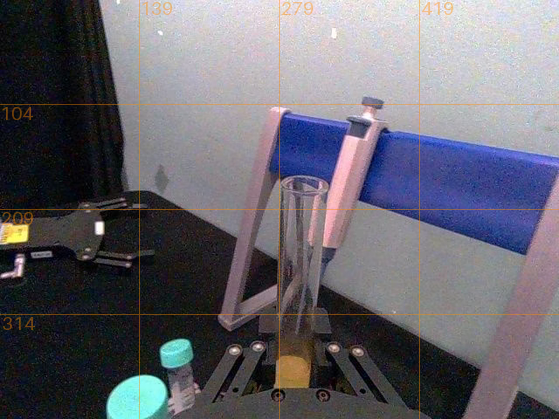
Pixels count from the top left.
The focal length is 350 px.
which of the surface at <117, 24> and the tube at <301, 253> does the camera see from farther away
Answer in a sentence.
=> The farther one is the surface at <117, 24>.
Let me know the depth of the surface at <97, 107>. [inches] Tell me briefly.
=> Depth: 35.3 inches.
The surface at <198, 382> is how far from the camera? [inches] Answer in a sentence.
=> It's roughly 14.1 inches from the lens.
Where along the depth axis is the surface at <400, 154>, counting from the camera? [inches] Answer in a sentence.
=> The depth is 11.4 inches.
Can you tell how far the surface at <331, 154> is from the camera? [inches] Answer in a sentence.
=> I'd say 13.4 inches.
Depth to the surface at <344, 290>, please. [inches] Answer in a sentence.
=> The surface at <344, 290> sits about 20.3 inches away.
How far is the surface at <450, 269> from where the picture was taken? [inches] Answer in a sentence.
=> The camera is 15.8 inches from the surface at <450, 269>.
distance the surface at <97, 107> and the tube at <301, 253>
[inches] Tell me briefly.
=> About 37.7 inches, straight-line.
